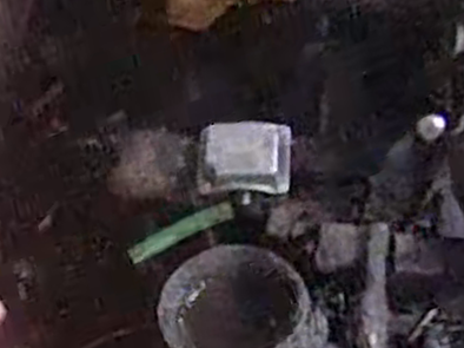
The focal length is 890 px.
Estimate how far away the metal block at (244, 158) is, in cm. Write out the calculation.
Edges: (197, 158), (291, 158)
True span ≈ 9.1 cm
Span in the image = 291 - 197 = 94 px
Distance = focal length · true span / span in the image = 890 · 9.1 / 94 = 86.2 cm
